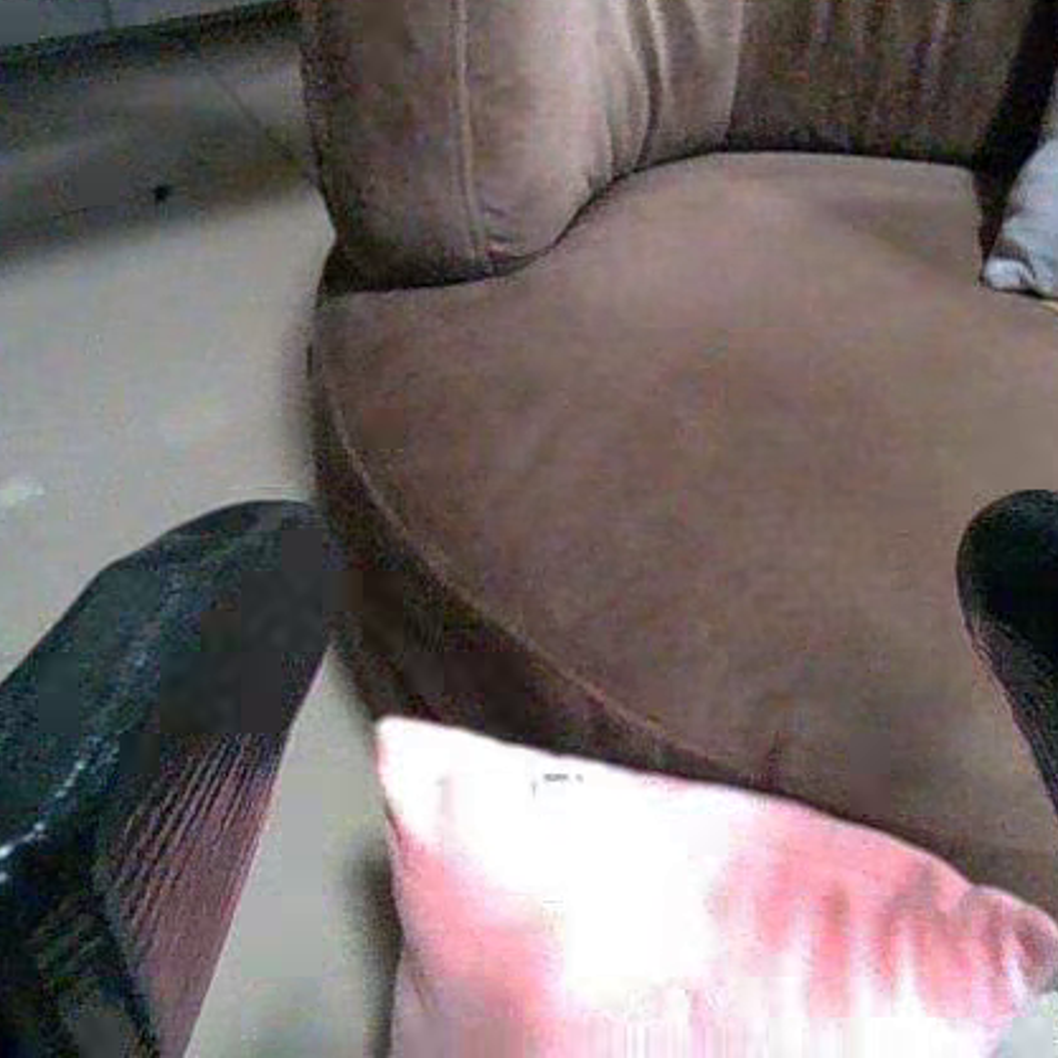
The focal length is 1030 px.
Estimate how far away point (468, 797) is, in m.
0.44
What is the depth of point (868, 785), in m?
0.45
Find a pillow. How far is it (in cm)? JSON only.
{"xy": [592, 907], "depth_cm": 41.6}
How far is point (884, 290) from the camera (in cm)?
62.7
